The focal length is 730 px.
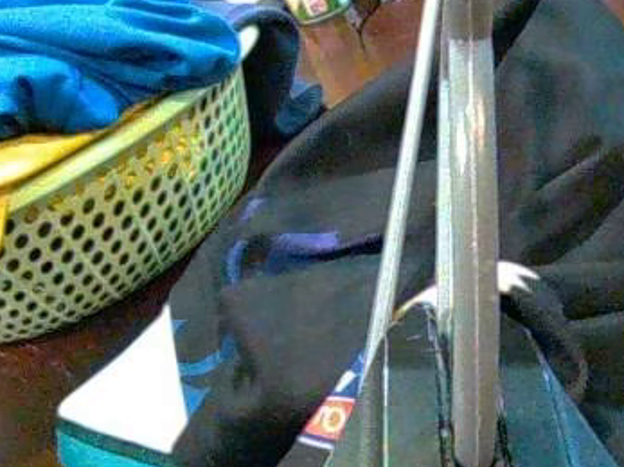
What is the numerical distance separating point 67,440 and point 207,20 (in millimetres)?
206

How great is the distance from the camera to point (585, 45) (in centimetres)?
22.0

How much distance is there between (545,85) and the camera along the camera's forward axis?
0.22 metres

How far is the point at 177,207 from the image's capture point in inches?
15.26

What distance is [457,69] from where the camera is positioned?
0.231ft

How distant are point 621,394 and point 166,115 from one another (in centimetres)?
25.4

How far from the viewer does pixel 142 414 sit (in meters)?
0.26

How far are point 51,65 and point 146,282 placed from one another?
12.6 centimetres

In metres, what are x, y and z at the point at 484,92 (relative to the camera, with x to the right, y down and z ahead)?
(0.017, -0.014, 0.070)

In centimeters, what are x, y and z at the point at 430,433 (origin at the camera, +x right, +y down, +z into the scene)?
(1.2, 2.1, 7.5)

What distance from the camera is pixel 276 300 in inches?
8.31

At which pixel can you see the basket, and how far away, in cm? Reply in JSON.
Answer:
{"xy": [87, 234], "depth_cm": 35.1}

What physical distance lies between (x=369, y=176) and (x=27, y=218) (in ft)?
0.52

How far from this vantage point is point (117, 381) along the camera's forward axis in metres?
0.29

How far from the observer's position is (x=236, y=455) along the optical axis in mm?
199

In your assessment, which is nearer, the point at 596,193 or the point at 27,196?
the point at 596,193

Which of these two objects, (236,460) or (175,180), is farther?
(175,180)

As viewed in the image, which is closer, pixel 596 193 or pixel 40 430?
pixel 596 193
